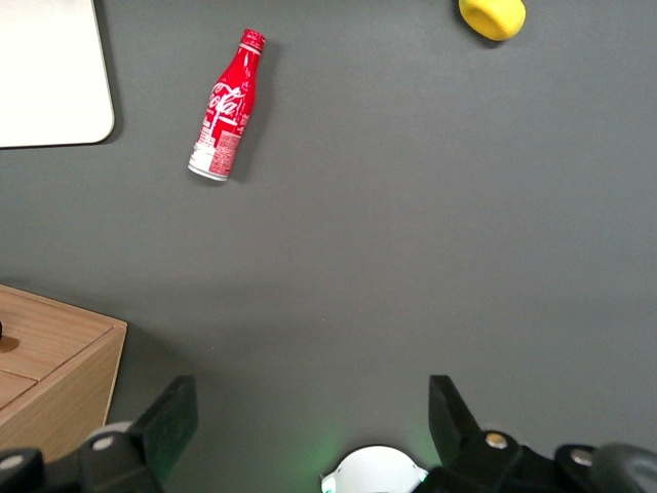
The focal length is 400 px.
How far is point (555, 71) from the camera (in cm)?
52.3
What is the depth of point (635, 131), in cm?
54.1
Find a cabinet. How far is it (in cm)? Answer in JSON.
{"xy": [51, 371], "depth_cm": 45.1}
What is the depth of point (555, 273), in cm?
58.9
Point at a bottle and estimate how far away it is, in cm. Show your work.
Position in the image: (227, 106)
Edges: (206, 178), (255, 30)
Size in the image = sqrt((255 - 206)**2 + (178 - 30)**2) = 156 px
True size ~ 18.9 cm
Distance from the camera = focal length * true size / size in the image = 400 * 18.9 / 156 = 48.5 cm
